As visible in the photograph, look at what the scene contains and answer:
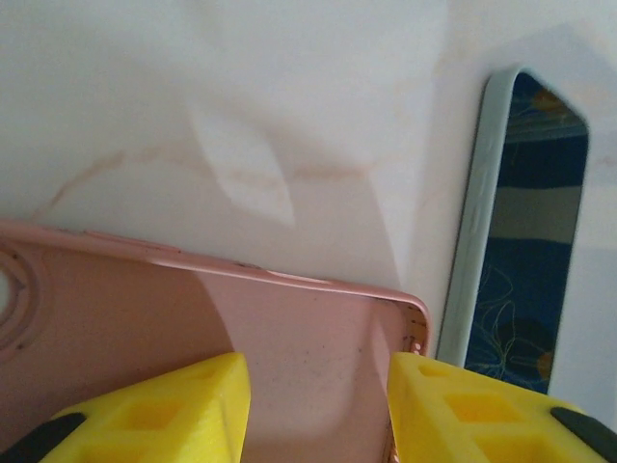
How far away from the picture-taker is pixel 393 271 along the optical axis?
12.5 centimetres

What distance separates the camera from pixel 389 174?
0.12 metres

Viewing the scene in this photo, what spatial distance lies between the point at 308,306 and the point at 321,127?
0.05 metres

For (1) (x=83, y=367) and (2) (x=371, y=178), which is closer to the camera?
(1) (x=83, y=367)

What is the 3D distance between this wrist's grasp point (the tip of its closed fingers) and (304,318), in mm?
15

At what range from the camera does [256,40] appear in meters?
0.09

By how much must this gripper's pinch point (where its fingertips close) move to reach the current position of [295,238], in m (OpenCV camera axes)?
(-0.005, -0.033, 0.009)

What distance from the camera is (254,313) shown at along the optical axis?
0.309ft

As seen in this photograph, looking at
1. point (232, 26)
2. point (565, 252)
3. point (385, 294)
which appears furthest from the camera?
point (565, 252)

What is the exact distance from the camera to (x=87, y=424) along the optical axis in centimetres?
6.0

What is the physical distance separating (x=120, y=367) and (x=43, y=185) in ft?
0.13

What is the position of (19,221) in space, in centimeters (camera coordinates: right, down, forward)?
(-5.3, -0.2, 6.9)

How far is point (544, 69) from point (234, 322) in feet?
0.59

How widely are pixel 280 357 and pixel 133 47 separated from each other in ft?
0.26

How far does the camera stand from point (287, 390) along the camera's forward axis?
102 millimetres

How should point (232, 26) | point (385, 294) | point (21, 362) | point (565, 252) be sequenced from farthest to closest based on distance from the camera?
point (565, 252) > point (385, 294) > point (232, 26) > point (21, 362)

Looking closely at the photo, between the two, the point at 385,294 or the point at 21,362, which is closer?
the point at 21,362

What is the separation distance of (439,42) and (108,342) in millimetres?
135

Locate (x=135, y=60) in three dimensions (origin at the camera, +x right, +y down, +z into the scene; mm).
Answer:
(-36, -36, 79)

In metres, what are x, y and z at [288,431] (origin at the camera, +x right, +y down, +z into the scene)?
(-0.006, 0.055, 0.103)

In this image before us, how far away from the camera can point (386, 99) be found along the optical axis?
119 mm

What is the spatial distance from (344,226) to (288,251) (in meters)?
0.02

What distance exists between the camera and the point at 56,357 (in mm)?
71

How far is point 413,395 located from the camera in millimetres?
72

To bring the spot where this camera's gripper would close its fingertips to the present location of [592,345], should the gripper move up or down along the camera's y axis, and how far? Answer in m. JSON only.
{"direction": "down", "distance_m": 0.034}

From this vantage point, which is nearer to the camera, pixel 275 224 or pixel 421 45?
pixel 275 224

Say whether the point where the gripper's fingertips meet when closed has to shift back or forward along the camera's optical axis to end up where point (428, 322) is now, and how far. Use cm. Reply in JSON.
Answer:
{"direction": "forward", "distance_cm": 3.0}
